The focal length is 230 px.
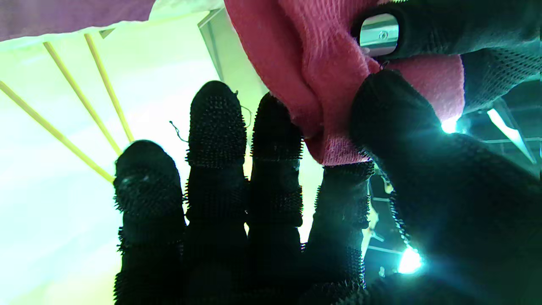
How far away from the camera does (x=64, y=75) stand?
1.372 ft

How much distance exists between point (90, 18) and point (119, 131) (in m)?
0.213

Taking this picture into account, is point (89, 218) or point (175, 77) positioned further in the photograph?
point (175, 77)

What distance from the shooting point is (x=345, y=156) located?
0.281 feet

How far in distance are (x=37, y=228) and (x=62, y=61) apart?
296mm

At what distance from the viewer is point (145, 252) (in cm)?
8.4

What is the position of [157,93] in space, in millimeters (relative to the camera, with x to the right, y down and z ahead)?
(-248, -141, 524)

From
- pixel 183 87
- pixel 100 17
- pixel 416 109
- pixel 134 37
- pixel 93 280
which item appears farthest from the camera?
pixel 183 87

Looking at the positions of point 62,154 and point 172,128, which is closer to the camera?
point 62,154

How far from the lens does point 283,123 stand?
9.6cm

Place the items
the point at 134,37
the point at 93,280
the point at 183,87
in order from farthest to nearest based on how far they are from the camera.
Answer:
1. the point at 183,87
2. the point at 134,37
3. the point at 93,280

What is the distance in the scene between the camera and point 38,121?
1.316 feet

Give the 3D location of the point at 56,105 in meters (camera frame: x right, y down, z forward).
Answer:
(-0.383, -0.090, 0.415)

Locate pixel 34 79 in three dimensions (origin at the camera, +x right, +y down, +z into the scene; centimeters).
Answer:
(-40.2, -13.1, 39.3)

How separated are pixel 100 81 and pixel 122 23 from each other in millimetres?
125

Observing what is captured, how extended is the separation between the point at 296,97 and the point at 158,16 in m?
0.509

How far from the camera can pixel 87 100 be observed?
0.444 meters

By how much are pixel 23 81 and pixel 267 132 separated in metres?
0.515

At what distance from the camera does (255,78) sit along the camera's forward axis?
2.288 feet

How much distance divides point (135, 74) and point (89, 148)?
17.7 cm

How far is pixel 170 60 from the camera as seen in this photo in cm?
53.4

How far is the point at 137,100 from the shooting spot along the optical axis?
49.8 cm
